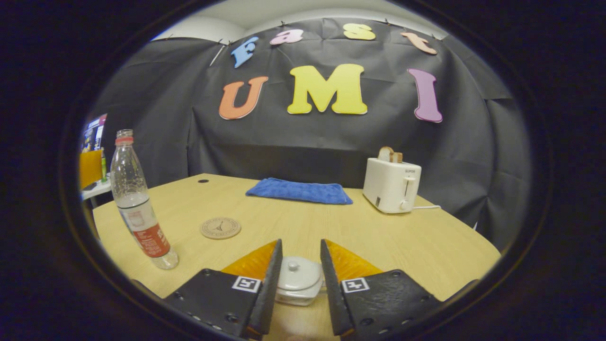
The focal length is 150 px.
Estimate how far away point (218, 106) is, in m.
0.742
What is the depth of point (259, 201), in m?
0.453
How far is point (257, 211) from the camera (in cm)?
38.2
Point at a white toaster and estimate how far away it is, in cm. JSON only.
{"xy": [390, 184], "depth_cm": 37.0}
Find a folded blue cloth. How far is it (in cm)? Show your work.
Location: (299, 191)
Endpoints: (253, 187), (347, 195)
Apparent size = √((347 - 253)² + (195 - 187)²) = 94 px
True size ≈ 35.2 cm
Depth = focal length · true size / apparent size = 150 · 35.2 / 94 = 56.2 cm
